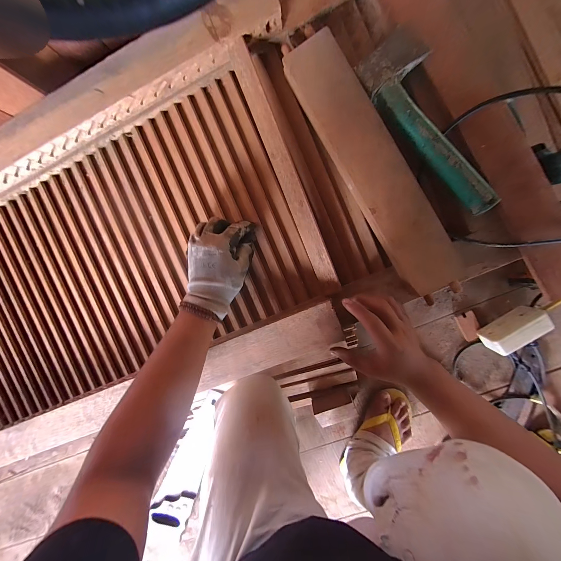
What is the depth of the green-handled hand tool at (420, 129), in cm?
31.4
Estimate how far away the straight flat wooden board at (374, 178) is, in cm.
32.3
